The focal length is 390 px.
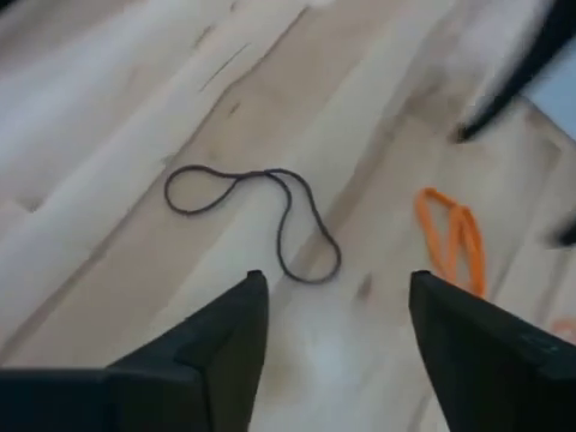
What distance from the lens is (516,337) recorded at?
65 millimetres

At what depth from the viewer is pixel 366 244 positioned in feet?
0.830

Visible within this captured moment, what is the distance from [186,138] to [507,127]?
24.8 centimetres

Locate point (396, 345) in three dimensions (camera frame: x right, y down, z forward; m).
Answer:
(0.068, 0.081, 0.241)

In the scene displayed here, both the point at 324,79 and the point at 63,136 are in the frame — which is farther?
the point at 324,79

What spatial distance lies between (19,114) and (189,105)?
0.308 feet

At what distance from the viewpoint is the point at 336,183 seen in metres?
0.260

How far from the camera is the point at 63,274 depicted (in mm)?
212

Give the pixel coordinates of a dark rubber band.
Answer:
(281,226)

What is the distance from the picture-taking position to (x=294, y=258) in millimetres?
241

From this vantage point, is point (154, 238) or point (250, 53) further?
point (250, 53)

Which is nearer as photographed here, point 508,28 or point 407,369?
point 407,369

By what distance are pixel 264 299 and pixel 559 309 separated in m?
0.276

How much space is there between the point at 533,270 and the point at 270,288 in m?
0.196

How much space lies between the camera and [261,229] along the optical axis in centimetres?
24.1

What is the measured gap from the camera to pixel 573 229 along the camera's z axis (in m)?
0.157

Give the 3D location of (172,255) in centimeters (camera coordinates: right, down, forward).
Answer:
(-6.6, 2.2, 22.6)

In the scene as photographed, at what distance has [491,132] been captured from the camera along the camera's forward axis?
0.982 ft
